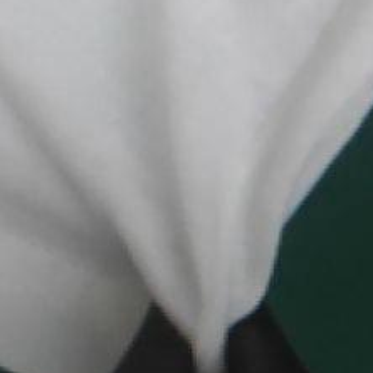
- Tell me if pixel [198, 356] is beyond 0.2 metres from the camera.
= no
